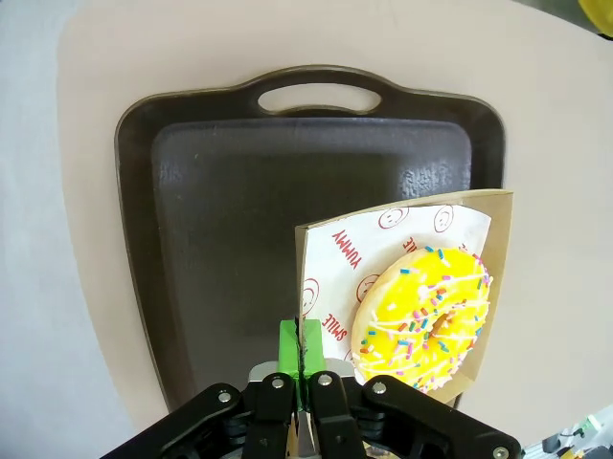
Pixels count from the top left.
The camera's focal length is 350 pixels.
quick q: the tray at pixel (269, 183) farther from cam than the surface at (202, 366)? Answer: No.
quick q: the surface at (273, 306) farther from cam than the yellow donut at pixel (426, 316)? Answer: Yes.
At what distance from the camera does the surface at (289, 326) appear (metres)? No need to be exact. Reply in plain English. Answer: The depth of the surface at (289, 326) is 0.14 metres.
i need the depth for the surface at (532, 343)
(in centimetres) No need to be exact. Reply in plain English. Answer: The estimated depth of the surface at (532, 343) from the camera is 33 centimetres.
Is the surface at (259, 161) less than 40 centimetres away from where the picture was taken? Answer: Yes.
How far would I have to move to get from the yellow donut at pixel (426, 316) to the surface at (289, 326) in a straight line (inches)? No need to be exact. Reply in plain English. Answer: The segment joining the yellow donut at pixel (426, 316) and the surface at (289, 326) has a length of 3 inches.
